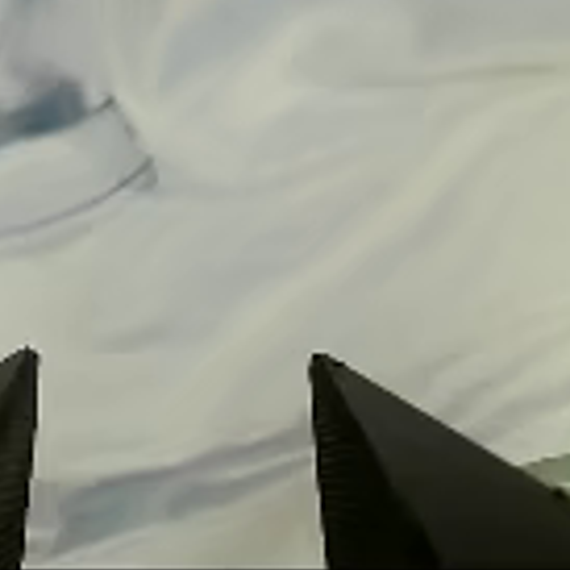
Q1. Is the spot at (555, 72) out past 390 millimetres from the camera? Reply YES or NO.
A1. NO

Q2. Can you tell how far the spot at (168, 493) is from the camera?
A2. About 354 millimetres

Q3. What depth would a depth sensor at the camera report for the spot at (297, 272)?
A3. About 301 millimetres

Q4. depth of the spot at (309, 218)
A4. About 286 millimetres

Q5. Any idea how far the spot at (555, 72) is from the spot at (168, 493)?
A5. About 189 millimetres

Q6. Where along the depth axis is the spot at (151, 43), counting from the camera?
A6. About 218 millimetres

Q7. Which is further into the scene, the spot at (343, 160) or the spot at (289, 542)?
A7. The spot at (289, 542)

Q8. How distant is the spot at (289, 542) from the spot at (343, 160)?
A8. About 207 millimetres

